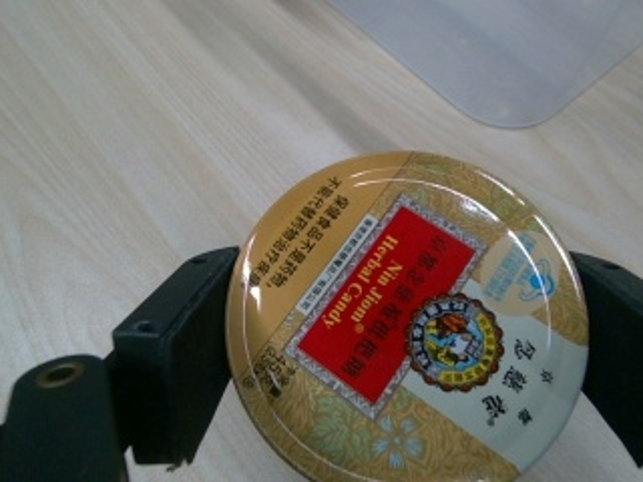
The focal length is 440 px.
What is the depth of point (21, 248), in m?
0.16
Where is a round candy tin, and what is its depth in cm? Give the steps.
Location: (408, 316)
Endpoints: (228, 316), (585, 316)
Size in pixels = 585 - 228 = 357 px
Real size ≈ 6.0 cm
Distance from the camera = focal length × real size / size in pixels = 440 × 6.0 / 357 = 7.4 cm
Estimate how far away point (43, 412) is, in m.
0.05
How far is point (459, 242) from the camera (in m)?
0.08
